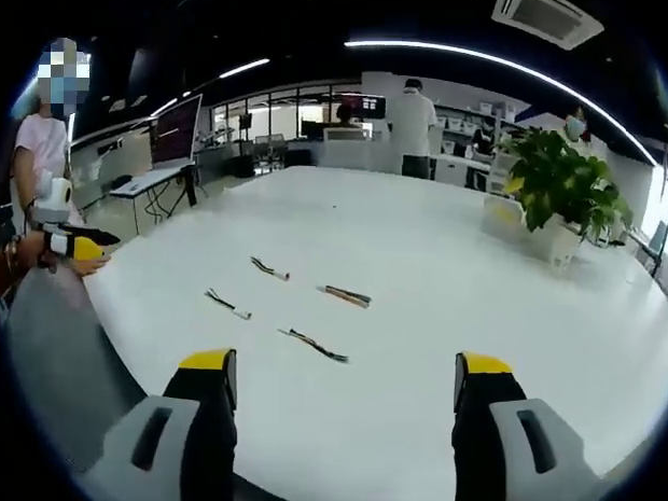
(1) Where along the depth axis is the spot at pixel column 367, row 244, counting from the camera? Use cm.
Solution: 44.8
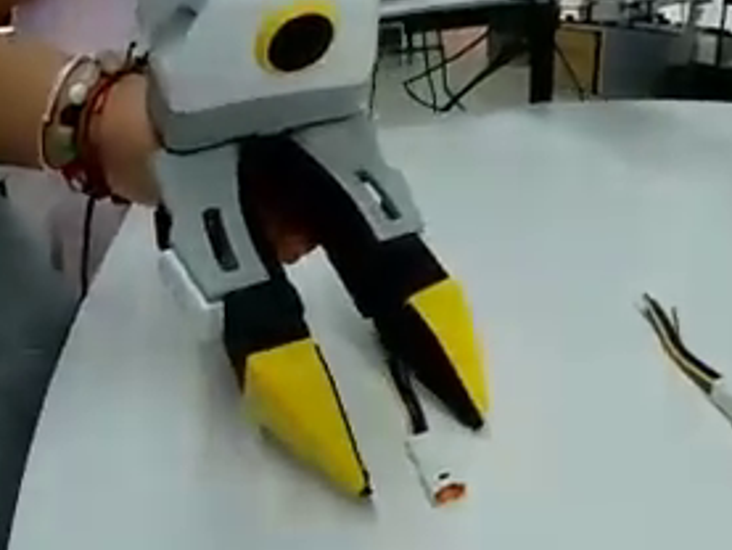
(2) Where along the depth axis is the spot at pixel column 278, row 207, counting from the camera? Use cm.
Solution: 22.0
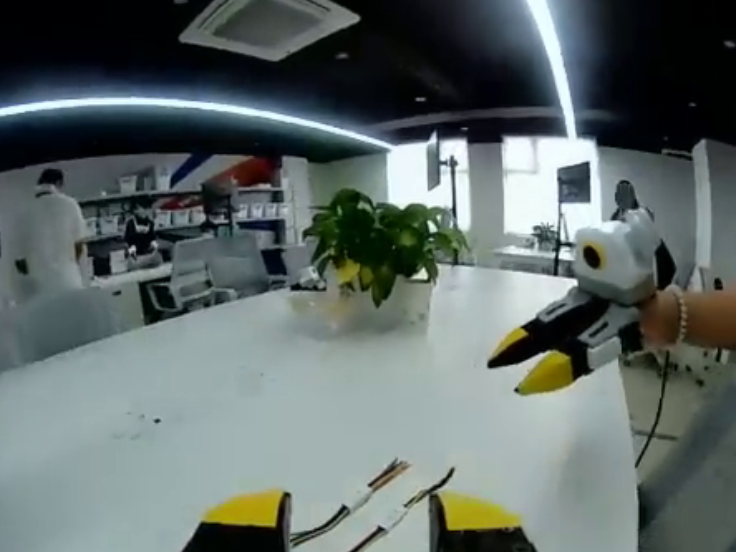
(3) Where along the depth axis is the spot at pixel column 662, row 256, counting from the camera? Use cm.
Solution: 24.5
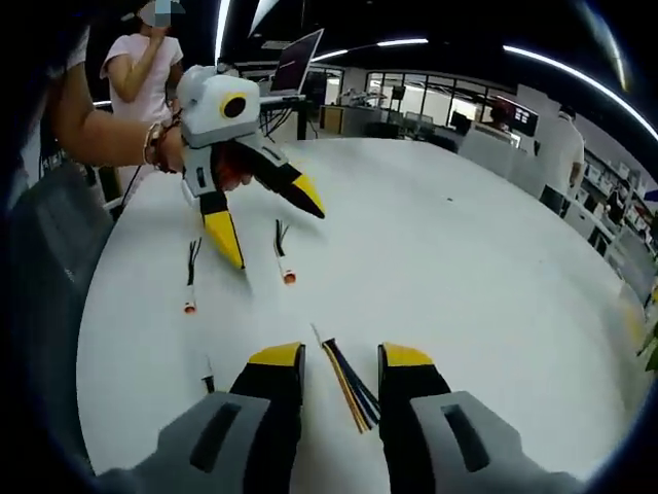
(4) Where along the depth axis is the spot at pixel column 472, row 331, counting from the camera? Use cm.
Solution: 15.4
